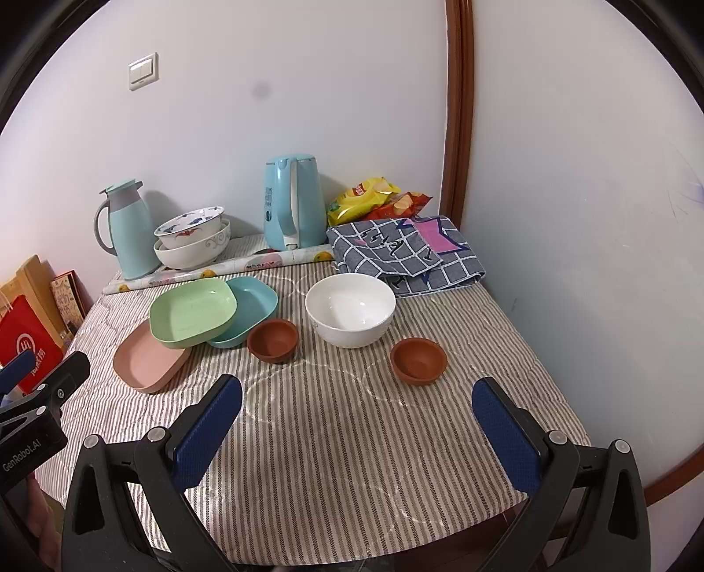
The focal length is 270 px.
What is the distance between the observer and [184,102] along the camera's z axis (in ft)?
1.380

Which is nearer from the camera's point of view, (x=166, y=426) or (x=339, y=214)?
(x=166, y=426)

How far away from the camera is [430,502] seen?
208 millimetres

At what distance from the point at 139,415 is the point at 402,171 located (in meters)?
0.778

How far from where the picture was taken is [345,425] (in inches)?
11.09

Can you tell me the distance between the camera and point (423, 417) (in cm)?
28.8

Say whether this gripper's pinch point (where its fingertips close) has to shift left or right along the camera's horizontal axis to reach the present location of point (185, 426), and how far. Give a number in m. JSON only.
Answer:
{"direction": "left", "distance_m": 0.058}

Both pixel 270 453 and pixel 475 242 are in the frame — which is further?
pixel 475 242

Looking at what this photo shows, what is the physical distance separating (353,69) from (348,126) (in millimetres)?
157

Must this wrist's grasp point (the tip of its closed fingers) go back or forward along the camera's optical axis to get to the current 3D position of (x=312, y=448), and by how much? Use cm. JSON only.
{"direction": "forward", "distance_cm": 12.9}

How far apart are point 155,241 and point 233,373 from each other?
467mm

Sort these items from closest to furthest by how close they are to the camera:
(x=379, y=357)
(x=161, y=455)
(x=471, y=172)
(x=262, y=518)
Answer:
1. (x=161, y=455)
2. (x=262, y=518)
3. (x=379, y=357)
4. (x=471, y=172)

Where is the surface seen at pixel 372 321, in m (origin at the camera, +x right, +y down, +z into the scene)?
(0.022, 0.031, 0.389)

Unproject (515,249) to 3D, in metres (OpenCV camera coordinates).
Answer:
(0.352, -0.113, 0.521)

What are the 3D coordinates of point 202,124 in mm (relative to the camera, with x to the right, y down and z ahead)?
(-376, -424, 473)

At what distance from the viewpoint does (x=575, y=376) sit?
1.213 feet

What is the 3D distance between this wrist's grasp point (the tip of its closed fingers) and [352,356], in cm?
23.6

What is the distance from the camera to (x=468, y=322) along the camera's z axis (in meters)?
0.414

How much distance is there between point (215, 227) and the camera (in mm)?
518

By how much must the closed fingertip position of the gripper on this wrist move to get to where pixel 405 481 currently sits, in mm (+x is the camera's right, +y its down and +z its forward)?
(48, 149, 99)

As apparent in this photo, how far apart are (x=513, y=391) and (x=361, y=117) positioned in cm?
65.8

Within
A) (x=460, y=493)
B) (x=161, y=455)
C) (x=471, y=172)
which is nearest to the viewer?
(x=161, y=455)

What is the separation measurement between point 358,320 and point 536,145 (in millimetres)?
477

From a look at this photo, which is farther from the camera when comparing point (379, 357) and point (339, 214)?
point (339, 214)

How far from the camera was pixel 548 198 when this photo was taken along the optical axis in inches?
15.33

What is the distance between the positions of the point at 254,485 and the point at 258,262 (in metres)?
0.411

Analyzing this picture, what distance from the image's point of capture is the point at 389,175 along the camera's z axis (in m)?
0.669
